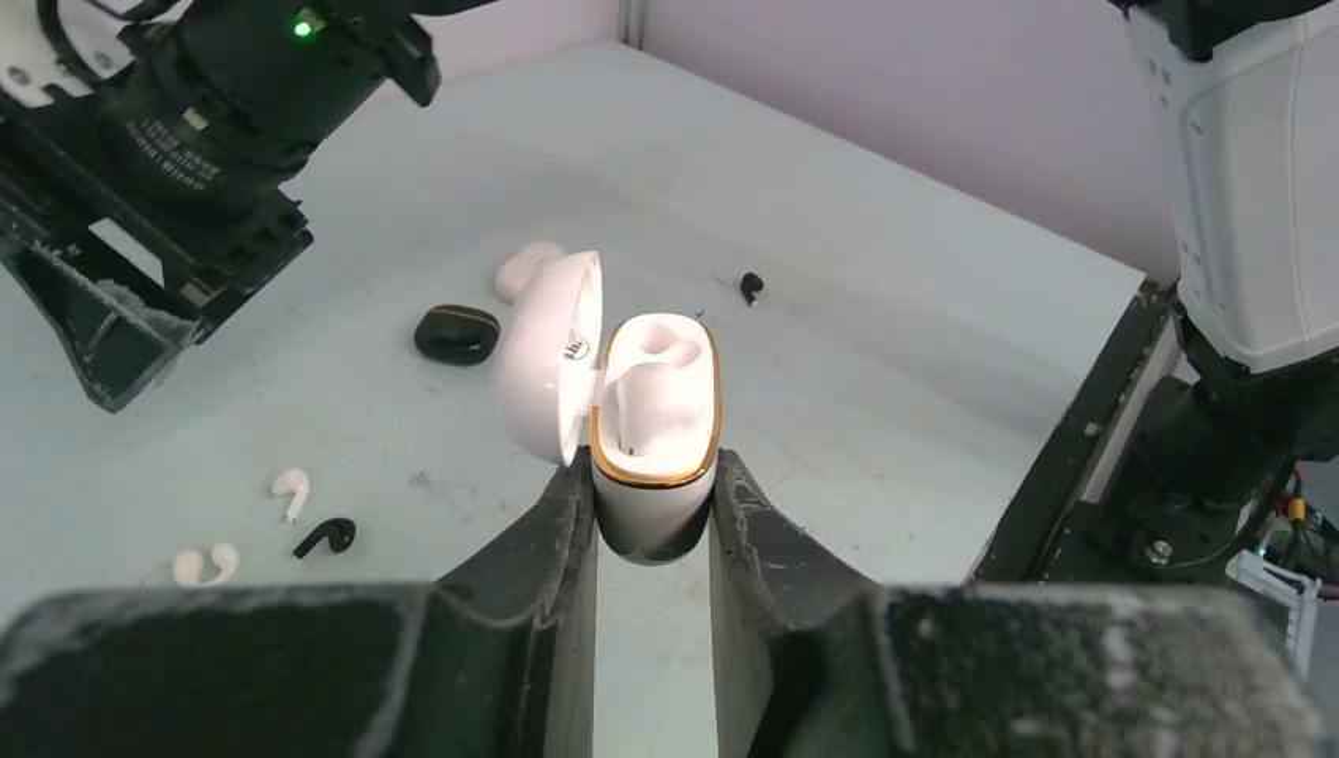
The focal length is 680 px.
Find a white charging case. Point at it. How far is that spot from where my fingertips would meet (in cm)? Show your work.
Where the fingertips would meet: at (662, 461), depth ≈ 14.9 cm
White charging case: at (564, 379), depth ≈ 10.9 cm
Forward = object depth - fingertip depth = 10.9 - 14.9 = -4.0 cm
Right of the fingertips ≈ -1.5 cm
Down from the fingertips ≈ -1.8 cm
Straight-line distance = sqrt(forward^2 + right^2 + down^2) = sqrt((-4.0)^2 + (-1.5)^2 + (-1.8)^2) = 4.6 cm
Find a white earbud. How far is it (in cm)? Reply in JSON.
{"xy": [188, 564], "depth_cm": 33.3}
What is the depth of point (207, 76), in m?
0.227
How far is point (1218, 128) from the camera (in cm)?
24.5
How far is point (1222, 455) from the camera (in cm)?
39.4
